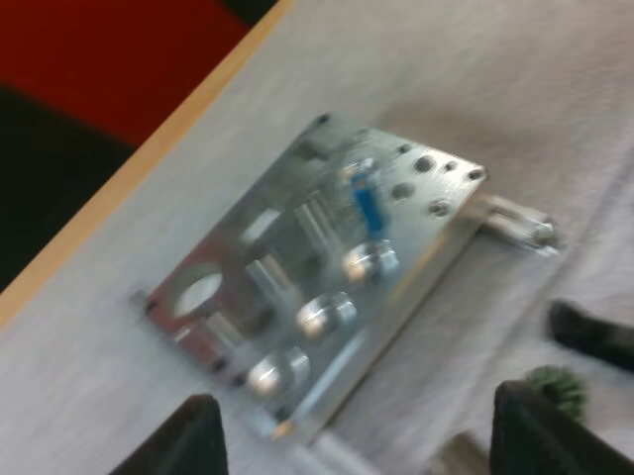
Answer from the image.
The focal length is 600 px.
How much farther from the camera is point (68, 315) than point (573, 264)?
13.4cm

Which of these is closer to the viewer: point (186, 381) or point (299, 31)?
point (186, 381)

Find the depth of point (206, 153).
64.8cm

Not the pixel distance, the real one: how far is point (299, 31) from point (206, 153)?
19.9cm

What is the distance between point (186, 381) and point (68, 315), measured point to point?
16.3cm

